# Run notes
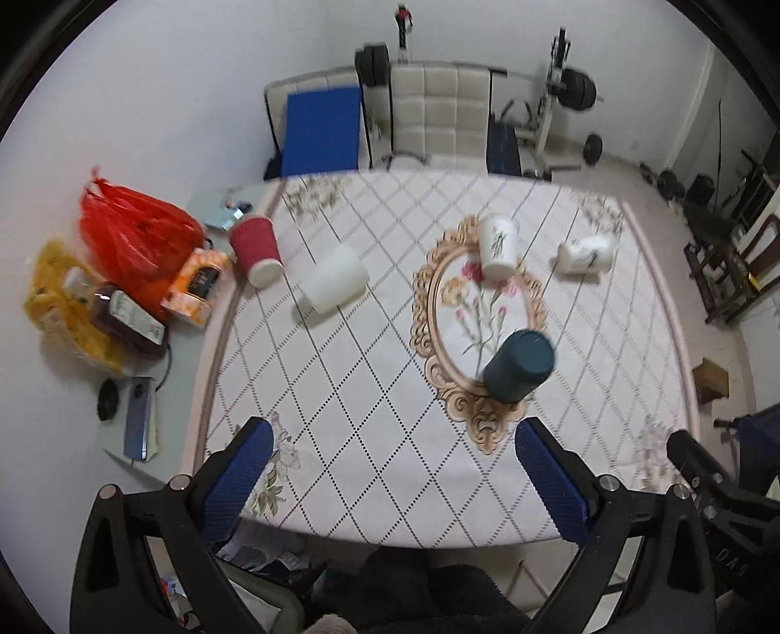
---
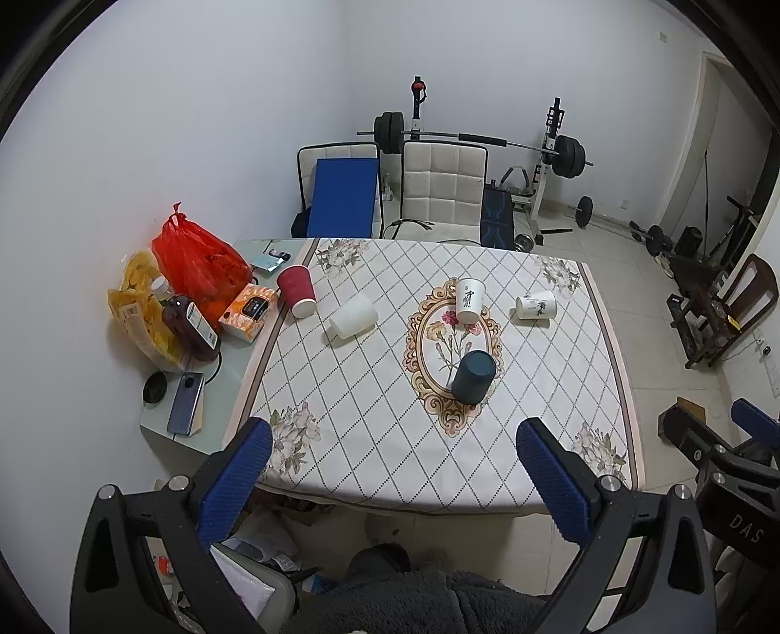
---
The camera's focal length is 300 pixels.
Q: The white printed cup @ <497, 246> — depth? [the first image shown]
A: Approximately 41.8 centimetres
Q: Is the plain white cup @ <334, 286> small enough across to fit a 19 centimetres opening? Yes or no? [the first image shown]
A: Yes
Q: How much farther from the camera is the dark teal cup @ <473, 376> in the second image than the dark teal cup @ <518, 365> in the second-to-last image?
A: 19.1 centimetres
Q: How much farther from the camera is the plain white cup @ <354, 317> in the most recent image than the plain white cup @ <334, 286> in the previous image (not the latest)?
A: 21.8 centimetres
